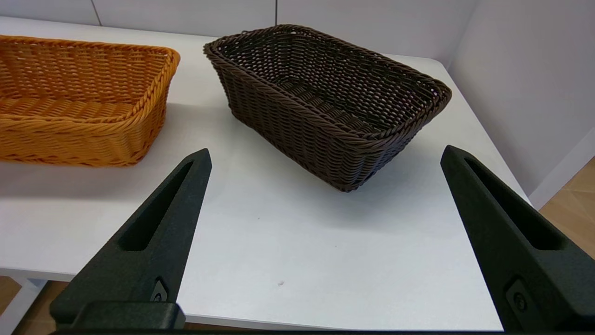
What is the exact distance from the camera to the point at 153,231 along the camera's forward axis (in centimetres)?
8.8

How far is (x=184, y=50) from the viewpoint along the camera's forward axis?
0.624m

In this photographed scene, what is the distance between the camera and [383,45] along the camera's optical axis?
0.658m

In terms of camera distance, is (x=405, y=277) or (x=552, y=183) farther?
(x=552, y=183)

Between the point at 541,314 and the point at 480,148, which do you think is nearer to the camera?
the point at 541,314

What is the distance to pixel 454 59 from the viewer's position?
65.9cm

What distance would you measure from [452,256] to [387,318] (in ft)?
0.338

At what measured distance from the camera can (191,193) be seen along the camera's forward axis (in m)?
0.103

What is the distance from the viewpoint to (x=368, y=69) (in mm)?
431

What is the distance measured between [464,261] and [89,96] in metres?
0.543

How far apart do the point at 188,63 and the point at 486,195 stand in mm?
600

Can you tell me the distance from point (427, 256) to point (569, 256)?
24.5 centimetres

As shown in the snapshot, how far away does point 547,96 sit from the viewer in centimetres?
41.0

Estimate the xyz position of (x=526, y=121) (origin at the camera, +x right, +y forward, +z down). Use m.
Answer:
(0.339, 0.442, -0.071)

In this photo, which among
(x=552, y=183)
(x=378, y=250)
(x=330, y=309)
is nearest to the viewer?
(x=330, y=309)

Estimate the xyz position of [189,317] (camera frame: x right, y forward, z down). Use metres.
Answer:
(-0.090, 0.247, 0.122)

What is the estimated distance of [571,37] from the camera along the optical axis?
1.261ft

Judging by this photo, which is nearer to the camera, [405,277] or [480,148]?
[405,277]

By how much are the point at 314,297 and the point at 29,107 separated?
1.588ft

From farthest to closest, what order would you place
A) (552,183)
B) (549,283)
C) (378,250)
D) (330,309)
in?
(552,183) → (378,250) → (330,309) → (549,283)

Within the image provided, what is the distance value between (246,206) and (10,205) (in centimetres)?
24.5

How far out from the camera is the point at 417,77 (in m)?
0.390

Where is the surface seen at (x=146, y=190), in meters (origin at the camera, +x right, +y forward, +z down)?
(-0.174, 0.342, 0.024)
